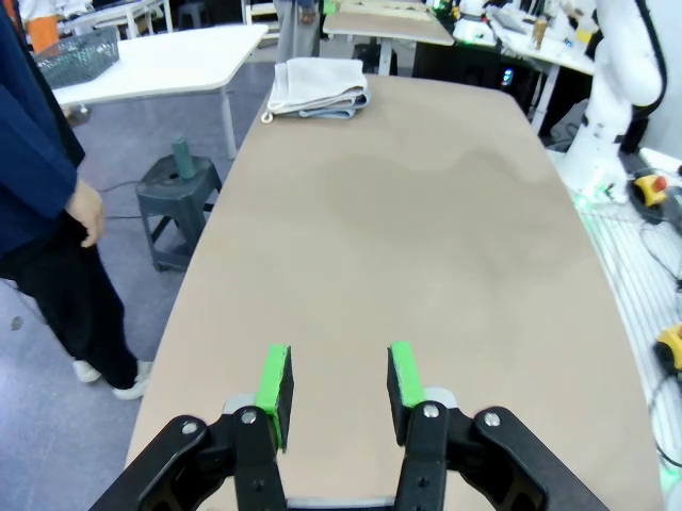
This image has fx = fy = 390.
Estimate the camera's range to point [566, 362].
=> About 40.2 centimeters.
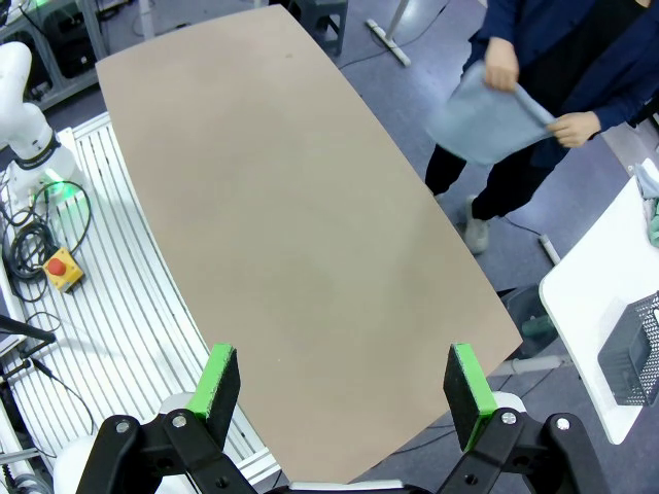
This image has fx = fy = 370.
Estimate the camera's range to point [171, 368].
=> About 74.5 centimeters.
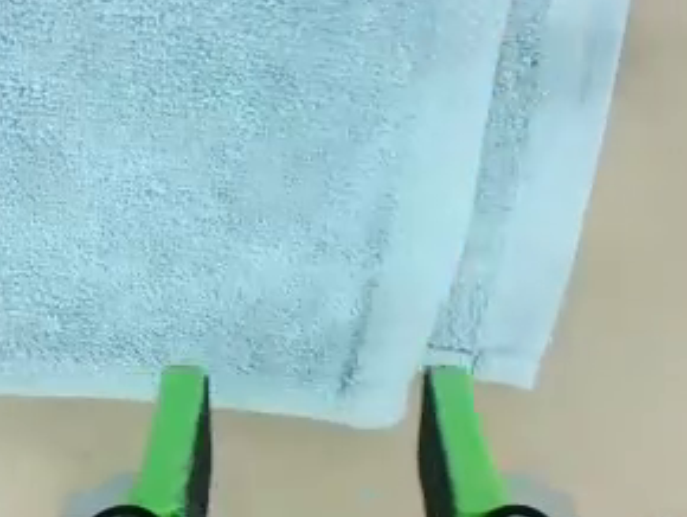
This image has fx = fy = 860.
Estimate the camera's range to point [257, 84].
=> About 18.4 centimeters.
